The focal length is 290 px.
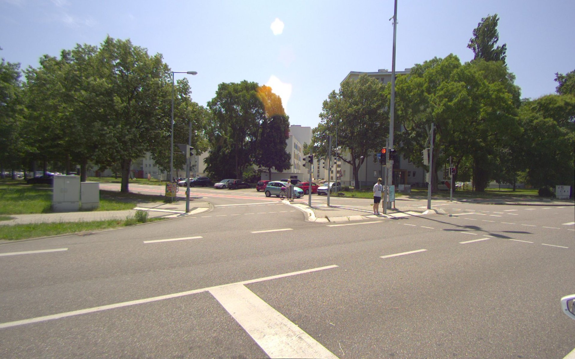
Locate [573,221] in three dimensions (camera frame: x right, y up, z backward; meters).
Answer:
(11.43, -1.54, -11.85)

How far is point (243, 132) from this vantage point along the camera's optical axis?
206 feet

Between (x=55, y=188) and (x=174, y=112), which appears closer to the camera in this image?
(x=55, y=188)

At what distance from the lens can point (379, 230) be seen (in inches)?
356

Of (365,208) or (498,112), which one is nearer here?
(365,208)

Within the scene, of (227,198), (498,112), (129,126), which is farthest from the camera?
(498,112)

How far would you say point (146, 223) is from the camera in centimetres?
999

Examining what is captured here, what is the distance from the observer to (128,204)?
1590 centimetres

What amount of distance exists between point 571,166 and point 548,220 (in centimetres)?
3253

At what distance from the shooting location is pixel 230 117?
203 feet

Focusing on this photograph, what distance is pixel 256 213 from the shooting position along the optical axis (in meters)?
13.4

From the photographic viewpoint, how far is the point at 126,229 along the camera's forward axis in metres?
8.71

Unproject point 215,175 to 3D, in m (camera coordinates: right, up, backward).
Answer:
(-17.88, 1.47, -70.89)

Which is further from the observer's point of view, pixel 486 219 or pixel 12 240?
pixel 486 219

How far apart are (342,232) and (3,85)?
38.9 metres

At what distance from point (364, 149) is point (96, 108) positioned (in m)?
40.4

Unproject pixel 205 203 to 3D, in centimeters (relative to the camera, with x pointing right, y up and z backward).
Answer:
(-518, -132, -1815)

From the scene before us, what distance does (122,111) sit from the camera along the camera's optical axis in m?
22.2

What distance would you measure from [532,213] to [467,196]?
1648 centimetres

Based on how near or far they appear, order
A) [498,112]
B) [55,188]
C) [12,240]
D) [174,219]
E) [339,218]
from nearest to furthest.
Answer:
[12,240]
[174,219]
[339,218]
[55,188]
[498,112]

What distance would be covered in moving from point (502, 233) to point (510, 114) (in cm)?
3026

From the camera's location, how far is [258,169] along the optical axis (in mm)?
71211

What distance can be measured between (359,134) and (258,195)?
73.1 feet
